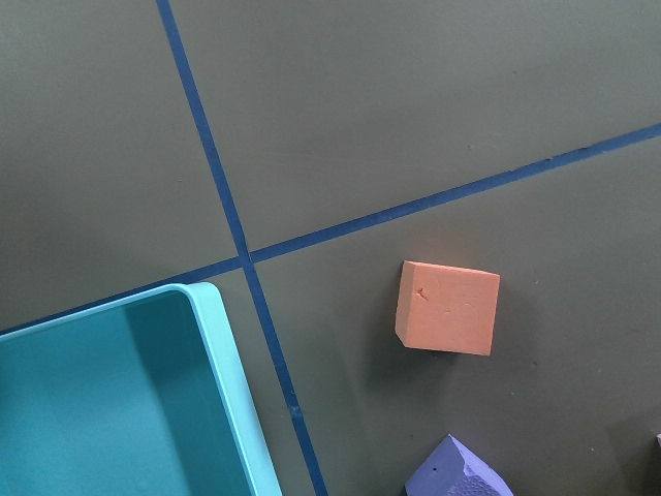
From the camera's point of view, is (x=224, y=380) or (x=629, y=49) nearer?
(x=224, y=380)

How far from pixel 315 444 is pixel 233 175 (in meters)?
0.237

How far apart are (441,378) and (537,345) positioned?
8.6cm

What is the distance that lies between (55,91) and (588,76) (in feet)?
1.443

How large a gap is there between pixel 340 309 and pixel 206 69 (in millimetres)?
226

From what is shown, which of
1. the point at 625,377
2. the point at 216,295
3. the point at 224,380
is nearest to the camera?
the point at 224,380

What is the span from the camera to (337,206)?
40.0 centimetres

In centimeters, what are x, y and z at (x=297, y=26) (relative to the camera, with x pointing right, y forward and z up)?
(-2.7, 39.3, 18.4)

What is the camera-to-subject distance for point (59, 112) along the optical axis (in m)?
0.392

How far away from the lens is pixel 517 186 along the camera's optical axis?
402mm

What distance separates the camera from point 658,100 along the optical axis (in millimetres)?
401

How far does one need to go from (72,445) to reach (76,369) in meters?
0.065

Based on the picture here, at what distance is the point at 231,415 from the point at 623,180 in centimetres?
36.3

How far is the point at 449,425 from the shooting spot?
0.410 m

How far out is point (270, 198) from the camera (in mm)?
398

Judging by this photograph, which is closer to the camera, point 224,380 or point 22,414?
point 224,380

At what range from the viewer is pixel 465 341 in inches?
13.65

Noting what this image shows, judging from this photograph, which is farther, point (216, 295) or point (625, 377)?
point (625, 377)

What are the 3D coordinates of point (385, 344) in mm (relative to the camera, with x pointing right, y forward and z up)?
(46, 406, -79)

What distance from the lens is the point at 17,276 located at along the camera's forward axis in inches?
15.61

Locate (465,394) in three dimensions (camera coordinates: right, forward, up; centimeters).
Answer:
(11.4, 40.9, -12.2)

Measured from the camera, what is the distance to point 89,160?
394mm

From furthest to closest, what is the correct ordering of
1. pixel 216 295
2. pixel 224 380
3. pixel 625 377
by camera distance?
1. pixel 625 377
2. pixel 216 295
3. pixel 224 380
